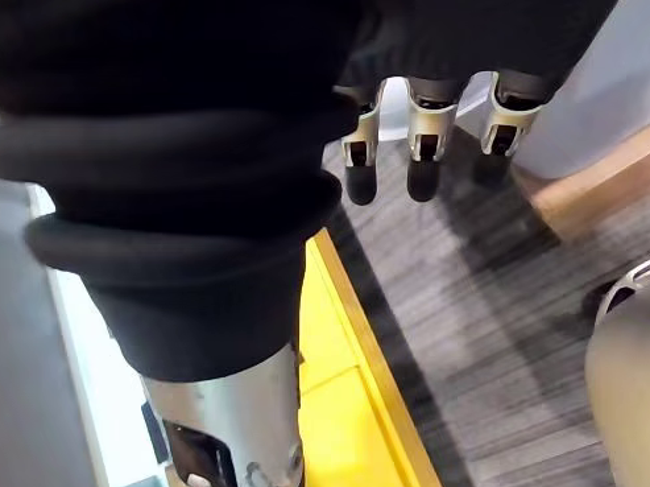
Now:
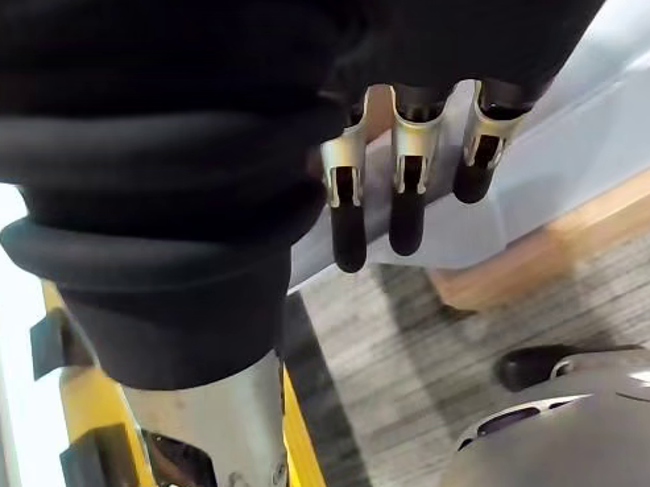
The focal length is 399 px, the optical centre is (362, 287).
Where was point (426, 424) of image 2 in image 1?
[505, 365]
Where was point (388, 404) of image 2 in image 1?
[462, 348]
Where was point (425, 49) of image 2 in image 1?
on the gripper
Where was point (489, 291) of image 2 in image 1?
[589, 207]
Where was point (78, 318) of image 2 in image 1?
on the gripper
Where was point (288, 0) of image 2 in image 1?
on the gripper
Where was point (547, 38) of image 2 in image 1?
on the gripper
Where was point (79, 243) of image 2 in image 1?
on the gripper
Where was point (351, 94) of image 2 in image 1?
on the gripper
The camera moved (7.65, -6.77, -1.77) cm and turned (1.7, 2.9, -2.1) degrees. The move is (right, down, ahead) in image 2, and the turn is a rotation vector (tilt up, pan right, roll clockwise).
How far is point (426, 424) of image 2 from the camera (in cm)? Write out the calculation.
Same point in image 1: (505, 365)
Lens distortion: small
With the camera's turn undone = (505, 365) rotated by (-1.7, -2.9, 2.1) degrees = (480, 381)
Parallax in x = 480 − 426 = 54 px
Pixels from centre = 480 − 362 = 118 px
Depth = (focal length × move right − pixels from centre × move ahead) / parallax = (399 × 7.65 − 118 × (-1.77)) / 54 = (3052.35 − (-208.86)) / 54 = 3261.21 / 54 = 60.4 cm
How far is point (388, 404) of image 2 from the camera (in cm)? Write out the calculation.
Same point in image 1: (462, 348)
Lens distortion: small
With the camera's turn undone = (462, 348) rotated by (-1.7, -2.9, 2.1) degrees = (439, 363)
Parallax in x = 439 − 388 = 51 px
Pixels from centre = 439 − 362 = 77 px
Depth = (focal length × move right − pixels from centre × move ahead) / parallax = (399 × 7.65 − 77 × (-1.77)) / 51 = (3052.35 − (-136.29)) / 51 = 3188.64 / 51 = 62.5 cm
